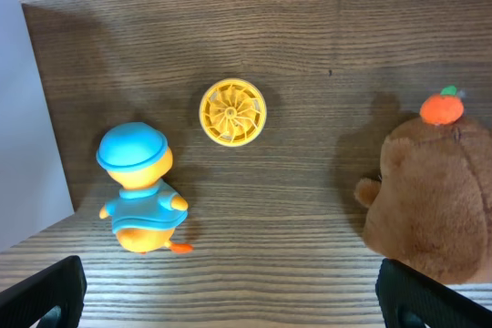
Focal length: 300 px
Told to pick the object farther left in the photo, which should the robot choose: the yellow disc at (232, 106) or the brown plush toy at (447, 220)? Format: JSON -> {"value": "the yellow disc"}
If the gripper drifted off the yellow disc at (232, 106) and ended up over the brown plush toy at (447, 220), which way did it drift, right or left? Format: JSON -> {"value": "right"}
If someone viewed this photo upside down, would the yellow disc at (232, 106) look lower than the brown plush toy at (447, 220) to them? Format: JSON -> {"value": "yes"}
